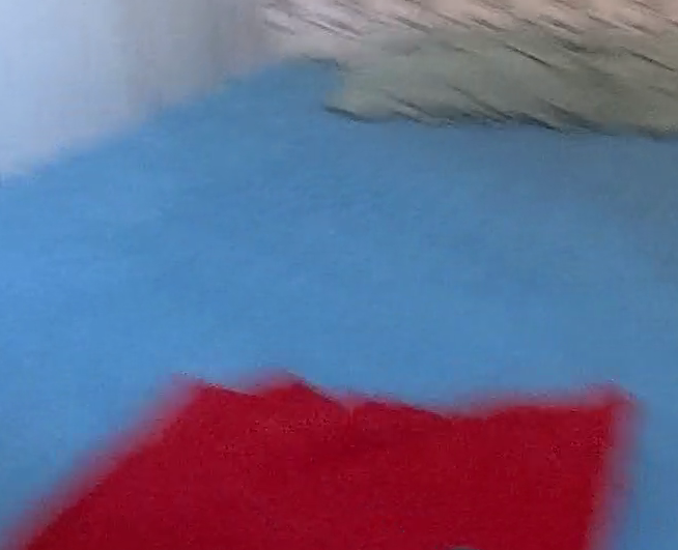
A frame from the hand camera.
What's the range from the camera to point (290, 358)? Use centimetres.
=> 51.8 cm
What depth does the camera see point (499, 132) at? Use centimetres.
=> 112.8 cm
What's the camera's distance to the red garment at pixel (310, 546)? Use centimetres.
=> 31.4 cm
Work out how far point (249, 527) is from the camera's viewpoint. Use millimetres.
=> 328 mm
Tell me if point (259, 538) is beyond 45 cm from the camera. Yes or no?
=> No
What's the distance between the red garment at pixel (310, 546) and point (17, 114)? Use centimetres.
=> 125.0 cm
